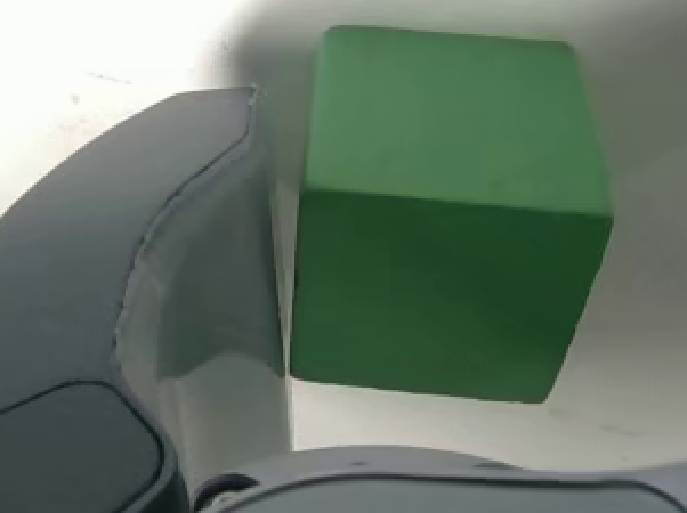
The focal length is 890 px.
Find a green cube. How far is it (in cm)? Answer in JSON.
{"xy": [450, 201], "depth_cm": 10.8}
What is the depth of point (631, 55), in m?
0.14
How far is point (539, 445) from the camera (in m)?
0.21
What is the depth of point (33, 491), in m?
0.07
